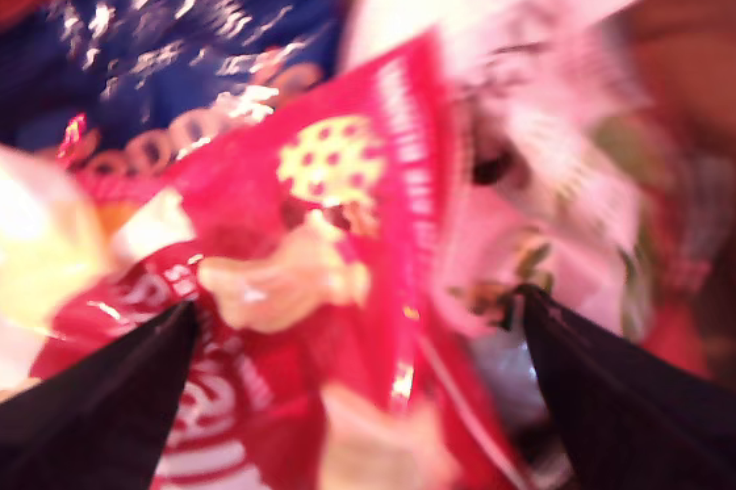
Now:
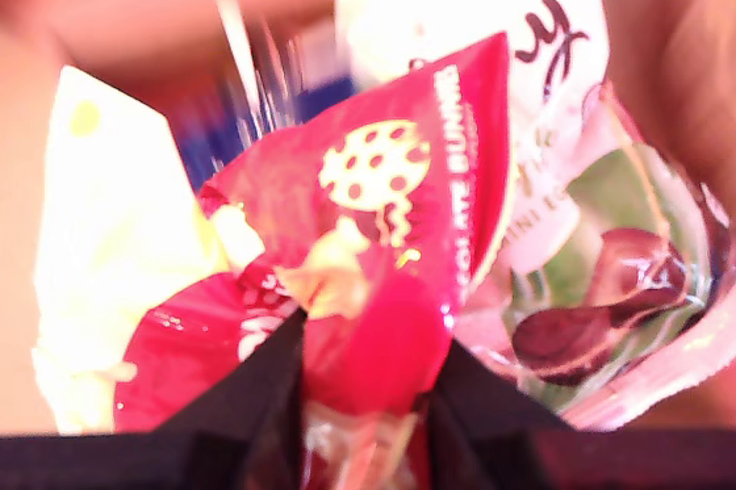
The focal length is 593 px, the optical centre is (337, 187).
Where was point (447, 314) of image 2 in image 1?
moved
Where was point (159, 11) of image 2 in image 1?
out of view
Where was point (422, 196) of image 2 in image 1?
moved
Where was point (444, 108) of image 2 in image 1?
moved
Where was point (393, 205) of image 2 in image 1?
moved
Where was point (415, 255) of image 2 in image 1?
moved
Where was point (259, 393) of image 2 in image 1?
on the gripper
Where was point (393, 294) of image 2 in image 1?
moved
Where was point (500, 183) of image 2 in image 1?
moved
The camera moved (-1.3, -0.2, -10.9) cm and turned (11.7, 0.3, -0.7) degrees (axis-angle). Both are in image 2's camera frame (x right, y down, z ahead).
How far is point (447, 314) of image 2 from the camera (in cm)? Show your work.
Same point in image 1: it moved, so can't triangulate
Estimated depth: about 8.5 cm
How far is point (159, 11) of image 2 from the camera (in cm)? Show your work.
Same point in image 1: out of view, so can't triangulate
Estimated depth: about 33.7 cm
